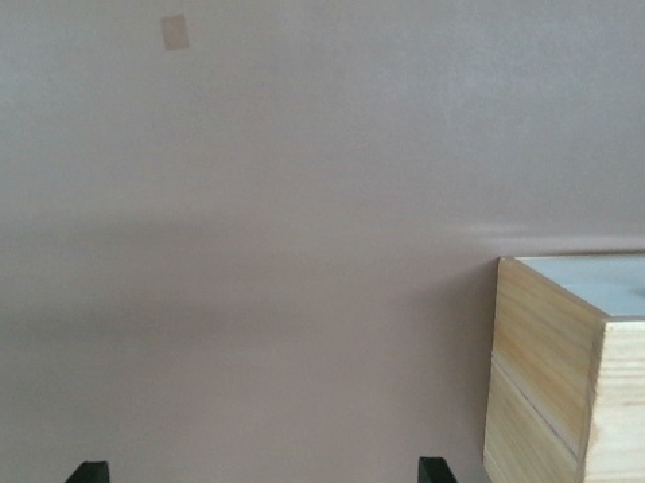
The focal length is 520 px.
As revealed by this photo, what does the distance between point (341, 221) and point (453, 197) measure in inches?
4.58

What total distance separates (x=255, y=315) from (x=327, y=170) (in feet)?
0.570

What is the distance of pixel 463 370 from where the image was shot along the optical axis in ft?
1.916

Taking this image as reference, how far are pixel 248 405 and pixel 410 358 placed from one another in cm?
19.1

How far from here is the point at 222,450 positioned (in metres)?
0.595

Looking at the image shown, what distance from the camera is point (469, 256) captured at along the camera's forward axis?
55.7 cm

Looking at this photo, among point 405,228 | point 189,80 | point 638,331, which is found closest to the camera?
point 638,331

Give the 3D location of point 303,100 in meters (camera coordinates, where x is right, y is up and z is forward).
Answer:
(-0.019, 0.137, 0.517)

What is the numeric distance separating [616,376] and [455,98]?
290 mm

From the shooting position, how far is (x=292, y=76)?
512 mm

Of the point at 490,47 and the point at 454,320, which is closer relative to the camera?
the point at 490,47

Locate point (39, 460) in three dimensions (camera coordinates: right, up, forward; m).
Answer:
(-0.336, -0.261, 0.588)

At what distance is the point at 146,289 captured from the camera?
552 mm

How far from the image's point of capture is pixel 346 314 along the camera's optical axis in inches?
22.25

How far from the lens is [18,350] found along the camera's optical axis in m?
0.561

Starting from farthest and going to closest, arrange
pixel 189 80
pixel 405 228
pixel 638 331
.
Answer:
pixel 405 228 → pixel 189 80 → pixel 638 331

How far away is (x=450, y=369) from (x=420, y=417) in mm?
68

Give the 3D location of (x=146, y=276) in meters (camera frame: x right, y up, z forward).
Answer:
(-0.189, -0.038, 0.549)

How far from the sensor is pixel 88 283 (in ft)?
1.801

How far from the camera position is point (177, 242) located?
0.543m

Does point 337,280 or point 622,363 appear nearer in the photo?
point 622,363

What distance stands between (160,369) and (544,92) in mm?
494
